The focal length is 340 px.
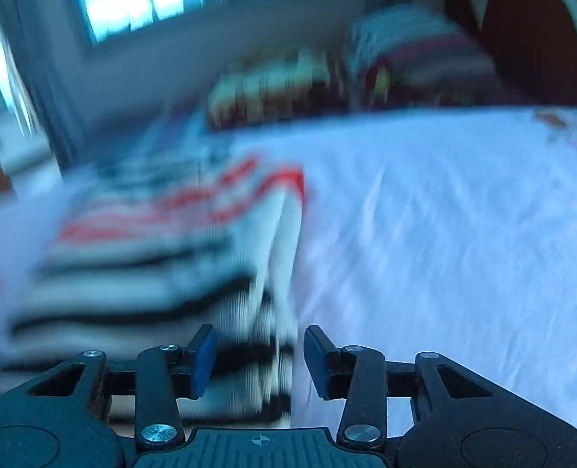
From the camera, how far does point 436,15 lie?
113.1cm

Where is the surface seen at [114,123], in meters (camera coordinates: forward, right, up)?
(1.581, -0.901, 0.593)

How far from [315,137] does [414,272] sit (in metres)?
0.231

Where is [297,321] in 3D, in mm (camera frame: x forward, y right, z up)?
(209, 6, -54)

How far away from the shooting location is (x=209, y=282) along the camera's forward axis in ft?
0.622

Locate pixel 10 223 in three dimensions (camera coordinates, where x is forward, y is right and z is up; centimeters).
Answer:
(40.5, -42.6, 2.2)

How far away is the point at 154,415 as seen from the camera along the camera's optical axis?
0.059 meters

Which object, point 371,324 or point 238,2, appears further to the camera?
point 238,2

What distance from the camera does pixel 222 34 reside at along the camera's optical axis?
148.3 centimetres

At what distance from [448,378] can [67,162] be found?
2.050m

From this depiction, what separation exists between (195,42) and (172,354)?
176.9 cm

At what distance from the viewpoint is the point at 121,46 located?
1451 mm

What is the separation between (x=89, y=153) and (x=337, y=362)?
1.600 m

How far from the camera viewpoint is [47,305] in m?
0.189

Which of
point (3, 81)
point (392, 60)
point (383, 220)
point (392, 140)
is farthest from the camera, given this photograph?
point (3, 81)

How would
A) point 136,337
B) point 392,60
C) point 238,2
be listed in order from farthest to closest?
point 238,2
point 392,60
point 136,337

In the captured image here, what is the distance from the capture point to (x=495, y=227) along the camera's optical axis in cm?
24.0

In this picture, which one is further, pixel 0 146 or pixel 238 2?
pixel 0 146

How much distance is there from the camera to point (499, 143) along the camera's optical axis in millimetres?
337

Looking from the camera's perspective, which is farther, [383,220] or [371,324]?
[383,220]

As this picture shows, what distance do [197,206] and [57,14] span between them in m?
1.921

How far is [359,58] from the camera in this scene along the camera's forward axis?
1263mm

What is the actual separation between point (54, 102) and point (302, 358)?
76.30 inches
